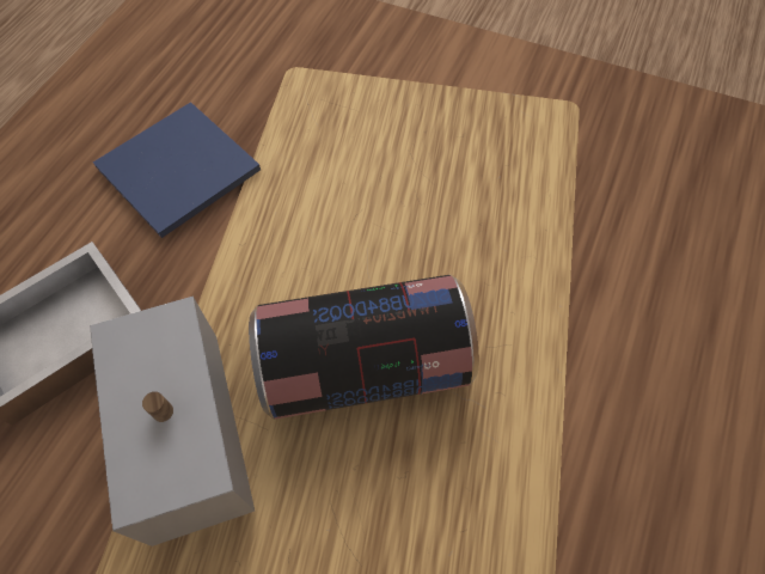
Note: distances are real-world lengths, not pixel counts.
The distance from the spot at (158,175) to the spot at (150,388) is 20cm.
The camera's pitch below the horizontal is 61 degrees.
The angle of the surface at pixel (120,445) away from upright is 90 degrees.
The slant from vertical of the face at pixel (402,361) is 44 degrees.
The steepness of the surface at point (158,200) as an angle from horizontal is 0 degrees.
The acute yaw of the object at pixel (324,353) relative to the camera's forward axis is 82 degrees.
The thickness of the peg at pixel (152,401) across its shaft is 1cm.
